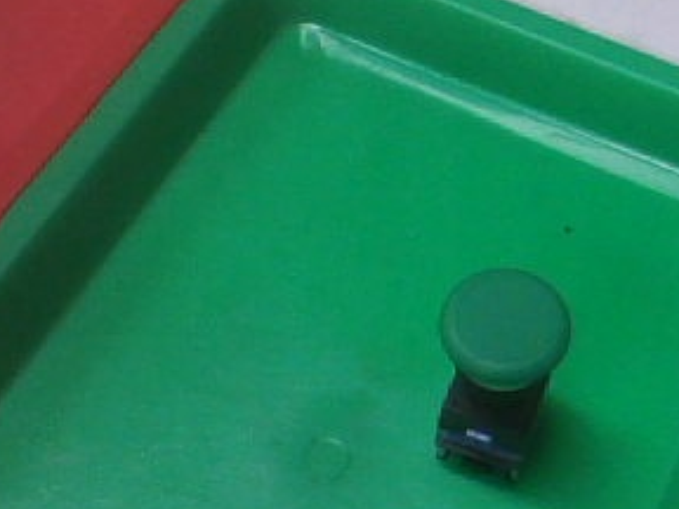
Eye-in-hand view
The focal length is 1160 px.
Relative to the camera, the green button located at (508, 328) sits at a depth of 33.0 cm.
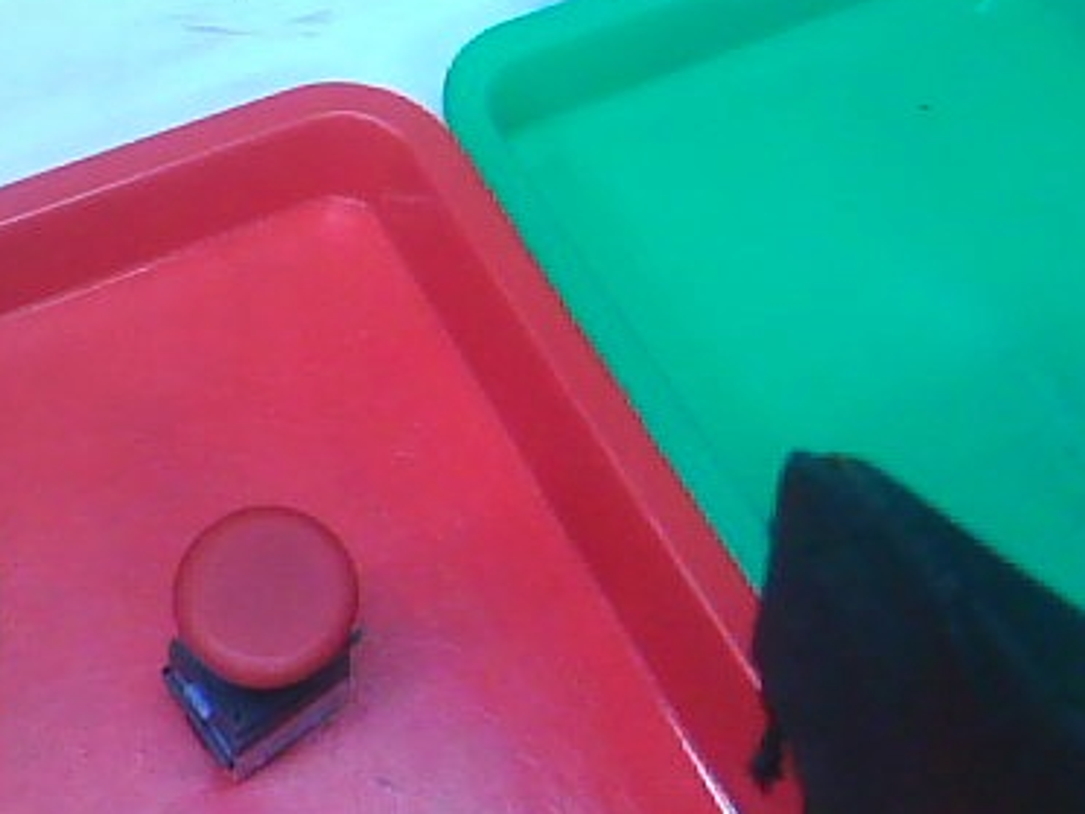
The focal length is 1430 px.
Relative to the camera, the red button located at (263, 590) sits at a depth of 29.2 cm.
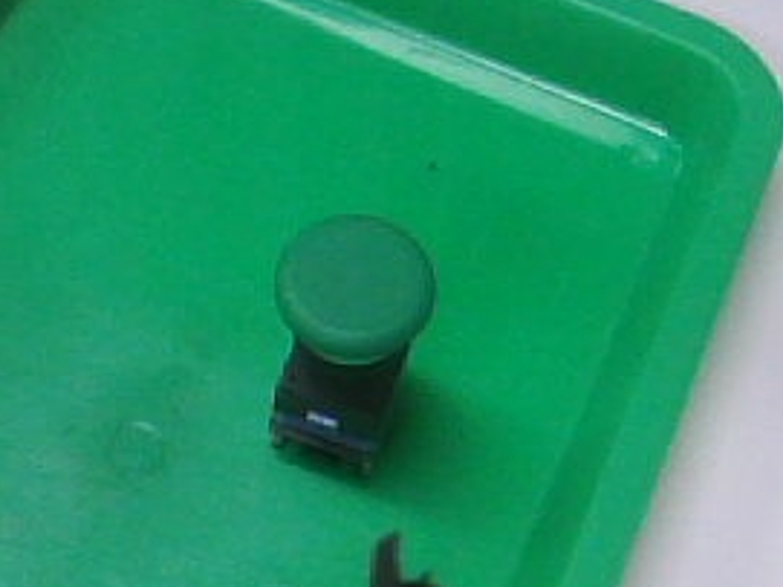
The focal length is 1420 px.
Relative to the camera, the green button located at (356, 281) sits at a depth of 33.1 cm.
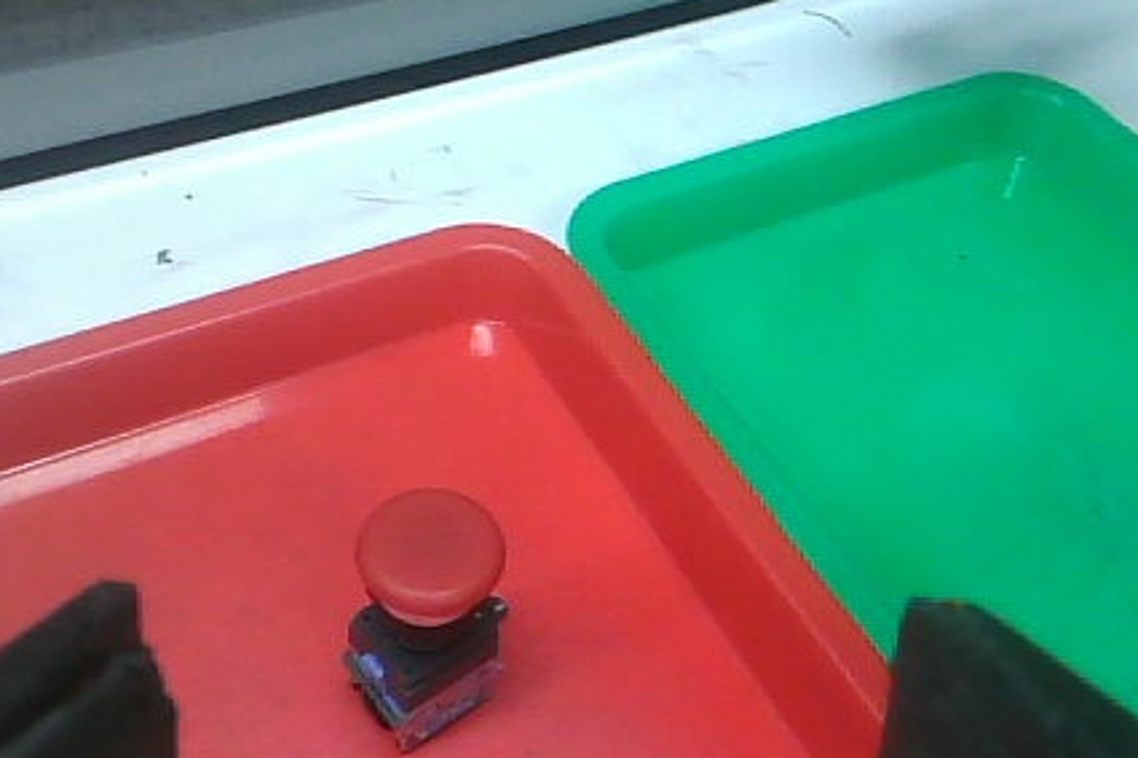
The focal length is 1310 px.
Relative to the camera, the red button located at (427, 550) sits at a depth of 33.2 cm.
